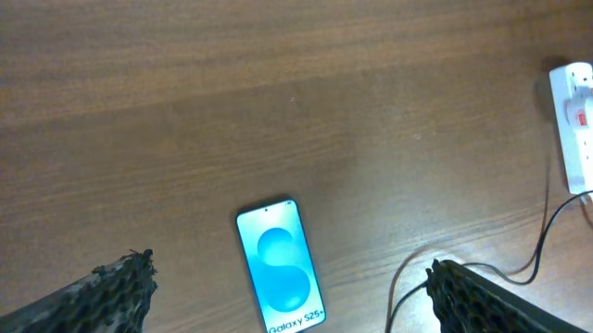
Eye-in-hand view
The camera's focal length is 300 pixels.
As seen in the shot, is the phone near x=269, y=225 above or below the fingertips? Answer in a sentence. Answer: The phone near x=269, y=225 appears above the fingertips in the shot.
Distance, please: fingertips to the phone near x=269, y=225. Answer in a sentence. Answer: Measured from the fingertips, the phone near x=269, y=225 is 0.259 m away.
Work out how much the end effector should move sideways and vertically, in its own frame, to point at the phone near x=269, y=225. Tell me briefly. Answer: You'd move 0.032 m left and 0.143 m down.
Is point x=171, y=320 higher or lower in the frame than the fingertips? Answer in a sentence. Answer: Point x=171, y=320 is lower in the frame.
